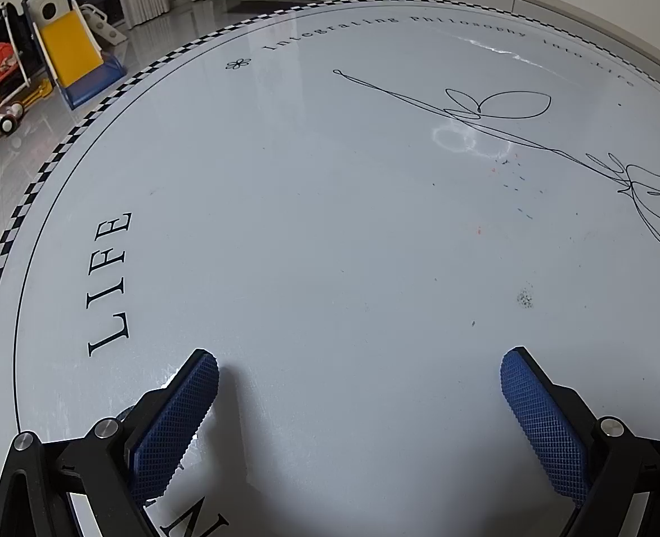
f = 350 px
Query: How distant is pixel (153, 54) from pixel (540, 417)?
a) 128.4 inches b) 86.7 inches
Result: b
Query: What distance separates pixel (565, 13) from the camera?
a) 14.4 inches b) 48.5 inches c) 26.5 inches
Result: c
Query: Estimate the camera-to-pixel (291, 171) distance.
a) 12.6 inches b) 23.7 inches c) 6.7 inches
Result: c
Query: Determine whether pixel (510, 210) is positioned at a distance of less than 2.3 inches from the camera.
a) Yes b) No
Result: b
